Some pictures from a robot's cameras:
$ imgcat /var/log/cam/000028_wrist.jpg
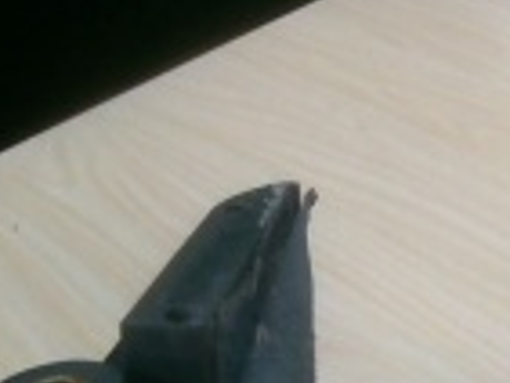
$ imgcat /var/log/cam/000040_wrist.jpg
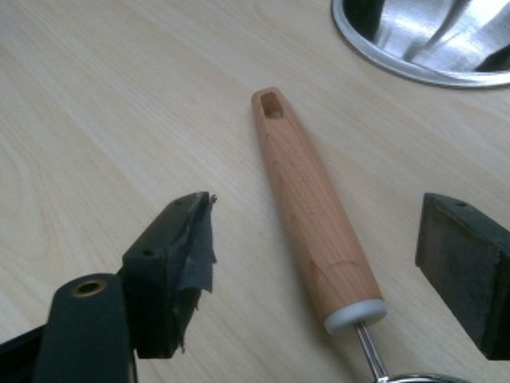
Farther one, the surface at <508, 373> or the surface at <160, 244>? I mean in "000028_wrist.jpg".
The surface at <160, 244>.
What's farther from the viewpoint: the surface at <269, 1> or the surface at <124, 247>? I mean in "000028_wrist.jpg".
The surface at <269, 1>.
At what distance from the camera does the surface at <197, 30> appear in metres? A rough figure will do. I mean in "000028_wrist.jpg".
1.35 metres.
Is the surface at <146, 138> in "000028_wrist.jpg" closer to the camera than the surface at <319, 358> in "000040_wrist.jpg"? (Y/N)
N.
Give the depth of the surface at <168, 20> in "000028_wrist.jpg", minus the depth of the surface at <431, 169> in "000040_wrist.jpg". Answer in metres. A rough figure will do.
1.16 metres.
